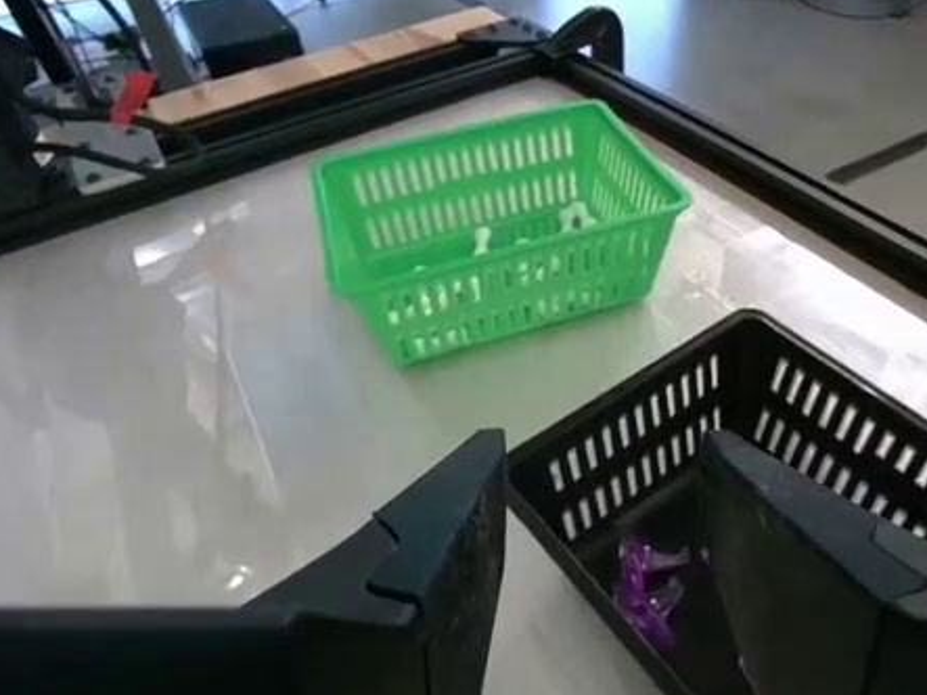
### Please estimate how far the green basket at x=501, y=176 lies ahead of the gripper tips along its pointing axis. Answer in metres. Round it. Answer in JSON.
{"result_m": 0.27}

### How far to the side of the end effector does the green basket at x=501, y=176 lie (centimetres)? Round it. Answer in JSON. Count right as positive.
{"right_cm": -4}

